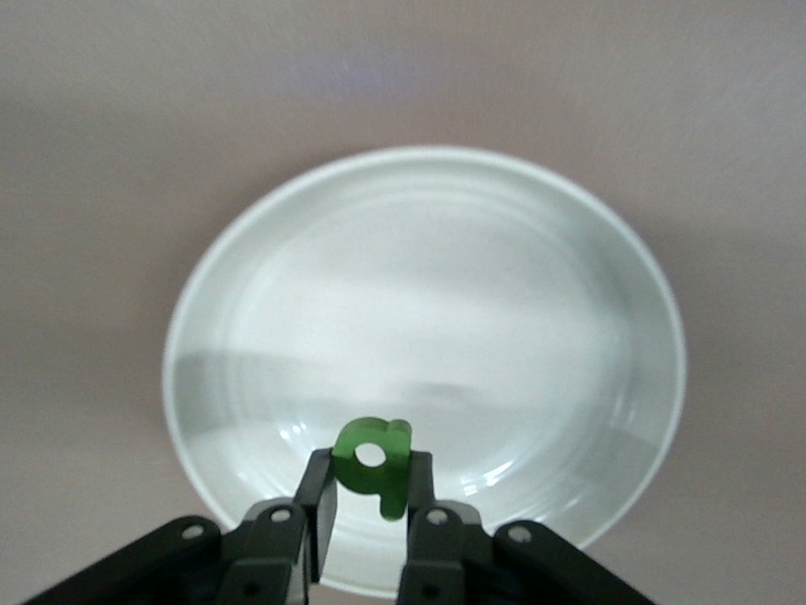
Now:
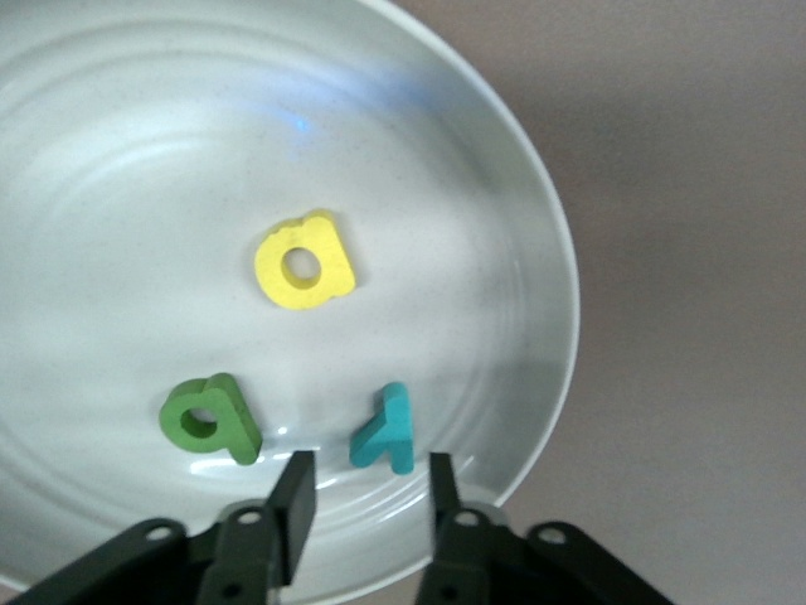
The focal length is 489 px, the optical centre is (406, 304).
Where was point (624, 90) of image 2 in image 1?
[740, 310]
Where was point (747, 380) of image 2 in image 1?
[752, 533]
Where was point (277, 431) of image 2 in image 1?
hidden
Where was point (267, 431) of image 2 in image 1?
hidden
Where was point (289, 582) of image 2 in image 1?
on the gripper
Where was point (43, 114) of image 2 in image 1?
[390, 212]
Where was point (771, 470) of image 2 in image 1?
out of view
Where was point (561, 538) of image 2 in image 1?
on the gripper
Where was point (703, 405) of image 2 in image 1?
[713, 540]
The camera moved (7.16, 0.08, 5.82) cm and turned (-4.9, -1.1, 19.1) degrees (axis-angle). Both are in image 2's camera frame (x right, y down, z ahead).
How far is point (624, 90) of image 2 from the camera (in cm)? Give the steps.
Same point in image 1: (740, 310)
Lens distortion: small
Corrected for the turn = (740, 310) rotated by (4.9, 1.1, -19.1) degrees = (734, 154)
Disparity in x = 734 − 624 = 110 px
Pixels from centre = 734 − 406 = 328 px
Depth = (focal length × move right − pixels from centre × move ahead) / disparity = (489 × 7.16 − 328 × 5.82) / 110 = (3501.24 − 1908.96) / 110 = 1592.28 / 110 = 14.5 cm
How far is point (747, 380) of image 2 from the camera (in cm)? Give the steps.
Same point in image 1: (752, 533)
Lens distortion: small
Corrected for the turn = (752, 533) rotated by (4.9, 1.1, -19.1) degrees = (806, 364)
Disparity in x = 806 − 747 = 59 px
Pixels from centre = 806 − 406 = 400 px
Depth = (focal length × move right − pixels from centre × move ahead) / disparity = (489 × 7.16 − 400 × 5.82) / 59 = (3501.24 − 2328) / 59 = 1173.24 / 59 = 19.9 cm
